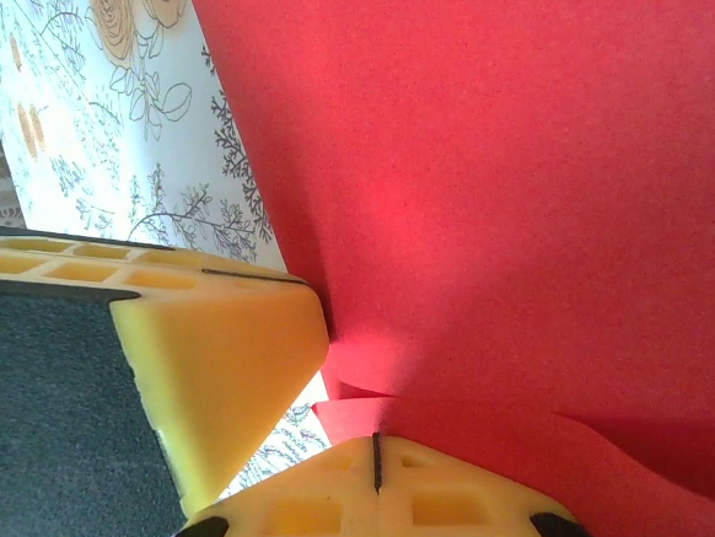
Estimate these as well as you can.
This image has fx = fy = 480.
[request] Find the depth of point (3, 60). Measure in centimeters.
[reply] 31 centimeters
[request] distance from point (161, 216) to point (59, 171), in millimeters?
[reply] 150 millimeters
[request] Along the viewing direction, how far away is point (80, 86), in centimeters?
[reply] 19 centimeters
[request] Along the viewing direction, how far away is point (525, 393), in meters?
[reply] 0.06 meters
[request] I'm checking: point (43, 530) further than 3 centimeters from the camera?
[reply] yes
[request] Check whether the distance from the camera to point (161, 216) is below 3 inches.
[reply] no
